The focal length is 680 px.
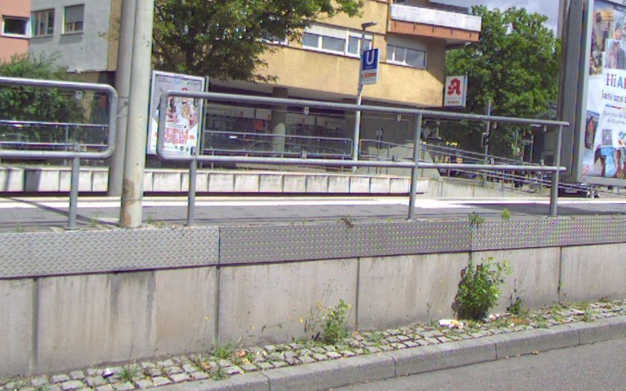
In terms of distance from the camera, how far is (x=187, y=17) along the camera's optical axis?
78.4ft

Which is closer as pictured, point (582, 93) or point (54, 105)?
point (582, 93)

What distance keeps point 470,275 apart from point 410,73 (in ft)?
93.9

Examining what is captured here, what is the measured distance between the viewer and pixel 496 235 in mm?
6197

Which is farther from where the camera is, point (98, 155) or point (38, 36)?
point (38, 36)

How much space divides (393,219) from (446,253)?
648 mm

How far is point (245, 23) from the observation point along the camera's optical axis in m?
25.1

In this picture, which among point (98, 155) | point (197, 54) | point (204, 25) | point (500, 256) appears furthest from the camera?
point (197, 54)

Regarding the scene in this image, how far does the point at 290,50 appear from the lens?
30215 millimetres

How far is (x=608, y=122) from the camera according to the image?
23.6ft

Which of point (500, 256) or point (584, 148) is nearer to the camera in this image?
point (500, 256)

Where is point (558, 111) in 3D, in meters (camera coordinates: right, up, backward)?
(2.44, 0.81, -6.82)

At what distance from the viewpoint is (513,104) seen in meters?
39.5

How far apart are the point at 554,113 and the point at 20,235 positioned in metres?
5.10

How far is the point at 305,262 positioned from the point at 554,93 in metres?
3.36

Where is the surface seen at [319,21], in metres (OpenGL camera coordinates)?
(0.29, 7.68, -30.97)

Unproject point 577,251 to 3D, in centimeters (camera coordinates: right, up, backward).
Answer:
(262, -52, -684)

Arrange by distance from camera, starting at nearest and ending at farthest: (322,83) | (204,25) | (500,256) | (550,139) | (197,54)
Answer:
(500,256)
(550,139)
(204,25)
(197,54)
(322,83)

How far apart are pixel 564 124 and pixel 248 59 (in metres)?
21.3

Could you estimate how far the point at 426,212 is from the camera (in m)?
6.37

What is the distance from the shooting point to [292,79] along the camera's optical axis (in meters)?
30.4

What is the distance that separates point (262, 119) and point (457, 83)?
994 centimetres

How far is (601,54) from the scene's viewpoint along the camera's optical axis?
694 cm
